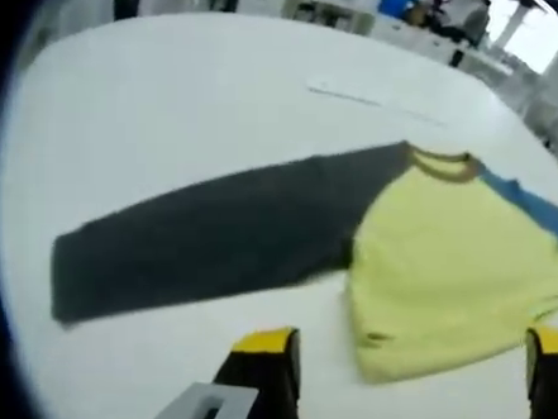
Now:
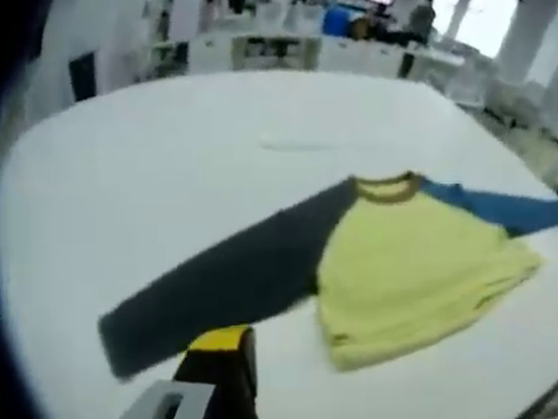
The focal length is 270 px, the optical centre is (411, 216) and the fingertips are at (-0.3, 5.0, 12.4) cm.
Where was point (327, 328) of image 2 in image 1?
[358, 318]
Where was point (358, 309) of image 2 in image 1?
[403, 300]
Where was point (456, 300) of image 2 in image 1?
[512, 311]
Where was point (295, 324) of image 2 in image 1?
[316, 303]
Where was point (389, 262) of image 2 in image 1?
[443, 248]
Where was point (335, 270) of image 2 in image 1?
[378, 244]
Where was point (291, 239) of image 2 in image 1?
[326, 193]
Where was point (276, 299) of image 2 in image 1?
[294, 263]
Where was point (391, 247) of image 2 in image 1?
[446, 231]
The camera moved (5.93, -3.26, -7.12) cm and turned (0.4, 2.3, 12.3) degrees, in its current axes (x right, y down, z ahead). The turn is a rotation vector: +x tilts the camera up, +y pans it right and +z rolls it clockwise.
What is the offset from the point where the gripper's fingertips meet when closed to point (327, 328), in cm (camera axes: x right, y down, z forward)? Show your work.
In image 1: (358, 318)
Lens distortion: too large to triangulate
Depth by eye ≈ 26.3 cm
Right of the camera ≈ -9.1 cm
Down from the camera ≈ 12.0 cm
From the fingertips = (right, down, depth) − fingertips = (-9.1, 12.0, 26.3) − (-0.3, 5.0, 12.4) = (-8.8, 7.0, 13.9) cm
Between the fingers? no
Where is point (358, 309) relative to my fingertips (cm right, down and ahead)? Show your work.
In image 1: (403, 300)
Lens distortion: small
Without the rotation = (403, 300) rotated by (-0.4, -2.3, -12.3) degrees = (411, 303)
Parallax in x = 411 − 358 = 53 px
Pixels from centre = 411 − 411 = 0 px
Depth = (focal length × move right − pixels from centre × move ahead) / parallax = (270 × 5.93 − 0 × (-7.12)) / 53 = (1601.1 − 0) / 53 = 1601.1 / 53 = 30.2 cm
Right of the camera ≈ -6.2 cm
Down from the camera ≈ 11.0 cm
From the fingertips = (right, down, depth) − fingertips = (-6.2, 11.0, 30.2) − (-0.3, 5.0, 12.4) = (-5.9, 6.0, 17.8) cm
Between the fingers? no
